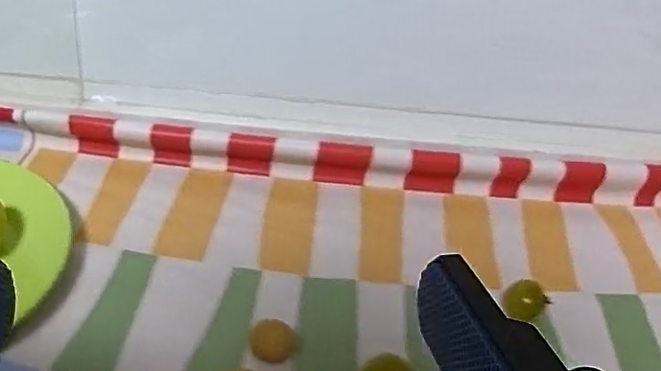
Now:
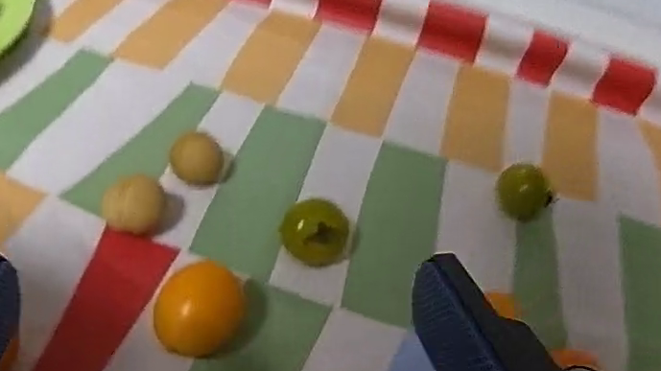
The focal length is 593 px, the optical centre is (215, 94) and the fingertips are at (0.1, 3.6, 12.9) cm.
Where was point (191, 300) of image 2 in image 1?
out of view
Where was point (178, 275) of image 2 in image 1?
out of view
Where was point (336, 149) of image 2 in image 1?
[371, 302]
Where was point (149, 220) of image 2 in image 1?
out of view
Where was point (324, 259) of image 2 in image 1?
out of view
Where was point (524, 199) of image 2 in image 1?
[527, 308]
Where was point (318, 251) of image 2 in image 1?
out of view
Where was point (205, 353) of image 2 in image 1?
out of view
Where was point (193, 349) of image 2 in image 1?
out of view
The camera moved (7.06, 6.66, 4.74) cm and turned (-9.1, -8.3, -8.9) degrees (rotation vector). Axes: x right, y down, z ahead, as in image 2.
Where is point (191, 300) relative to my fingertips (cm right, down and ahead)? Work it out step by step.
Same point in image 1: out of view, so can't triangulate
Depth by eye ≈ 20.2 cm
Right of the camera ≈ -0.9 cm
Down from the camera ≈ 7.3 cm
From the fingertips = (right, down, depth) − fingertips = (-0.9, 7.3, 20.2) − (0.1, 3.6, 12.9) = (-1.0, 3.7, 7.3) cm
Between the fingers? no
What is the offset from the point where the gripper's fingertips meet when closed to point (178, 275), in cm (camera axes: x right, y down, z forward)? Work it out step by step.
Same point in image 1: out of view, so can't triangulate
Depth by eye ≈ 21.3 cm
Right of the camera ≈ -1.4 cm
Down from the camera ≈ 6.7 cm
From the fingertips = (right, down, depth) − fingertips = (-1.4, 6.7, 21.3) − (0.1, 3.6, 12.9) = (-1.5, 3.1, 8.4) cm
Between the fingers? no
